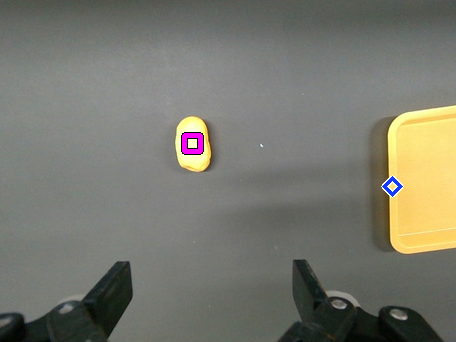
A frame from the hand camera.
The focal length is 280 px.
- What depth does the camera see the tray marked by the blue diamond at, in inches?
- Approximately 19.2 inches.
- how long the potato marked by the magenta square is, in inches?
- Approximately 3.6 inches.
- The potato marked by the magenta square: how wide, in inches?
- Somewhere near 2.3 inches.
